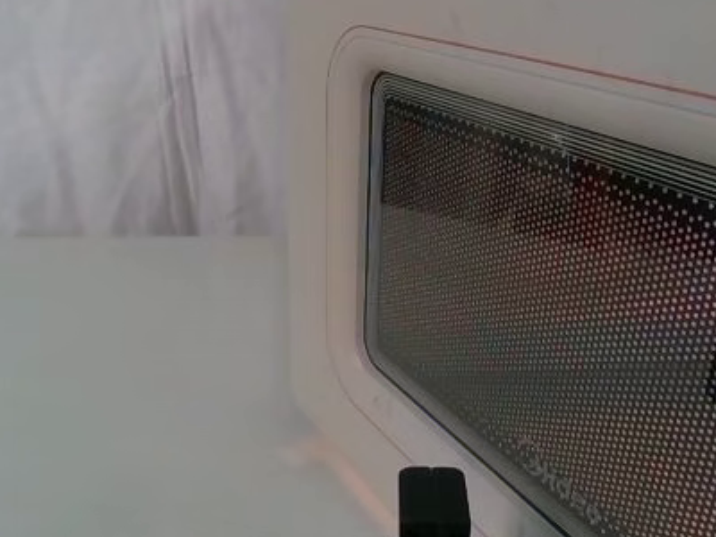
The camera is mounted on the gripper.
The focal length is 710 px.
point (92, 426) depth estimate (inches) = 15
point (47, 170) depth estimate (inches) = 26
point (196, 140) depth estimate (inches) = 26
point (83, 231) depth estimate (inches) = 27
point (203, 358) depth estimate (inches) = 18
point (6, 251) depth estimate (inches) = 24
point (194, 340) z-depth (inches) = 19
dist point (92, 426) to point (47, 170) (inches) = 14
